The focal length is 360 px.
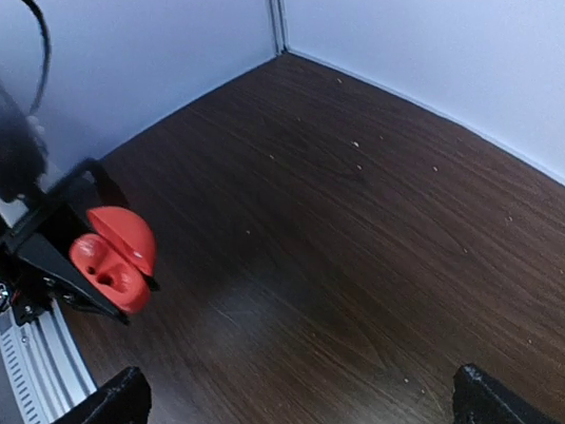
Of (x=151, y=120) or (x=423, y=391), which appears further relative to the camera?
(x=151, y=120)

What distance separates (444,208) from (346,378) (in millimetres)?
275

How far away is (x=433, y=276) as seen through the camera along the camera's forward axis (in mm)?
412

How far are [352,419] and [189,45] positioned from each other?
75.0cm

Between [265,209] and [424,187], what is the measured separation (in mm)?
239

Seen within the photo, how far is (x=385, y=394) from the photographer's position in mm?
333

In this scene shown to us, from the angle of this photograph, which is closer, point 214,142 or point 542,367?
point 542,367

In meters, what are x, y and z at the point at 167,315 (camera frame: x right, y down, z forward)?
(-0.145, 0.130, 0.421)

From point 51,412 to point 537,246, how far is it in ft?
2.252

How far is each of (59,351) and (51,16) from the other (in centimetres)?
54.9

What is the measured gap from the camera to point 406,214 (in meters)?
0.477

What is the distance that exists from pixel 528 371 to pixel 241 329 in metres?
0.342

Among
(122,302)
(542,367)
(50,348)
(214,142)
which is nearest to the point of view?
(122,302)

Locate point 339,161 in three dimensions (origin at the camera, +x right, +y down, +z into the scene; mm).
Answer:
(91, -79, 557)

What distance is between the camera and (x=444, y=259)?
424 millimetres

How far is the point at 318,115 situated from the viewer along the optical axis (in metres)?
0.643

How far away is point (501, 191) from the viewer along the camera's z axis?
0.482 m

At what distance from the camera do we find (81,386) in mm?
362

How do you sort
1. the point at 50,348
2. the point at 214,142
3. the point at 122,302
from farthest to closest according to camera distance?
the point at 214,142, the point at 50,348, the point at 122,302

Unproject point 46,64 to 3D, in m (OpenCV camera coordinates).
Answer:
(-0.436, -0.265, 0.521)

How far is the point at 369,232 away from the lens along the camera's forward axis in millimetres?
466

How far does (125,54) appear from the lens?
2.043 feet

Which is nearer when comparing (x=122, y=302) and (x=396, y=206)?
(x=122, y=302)
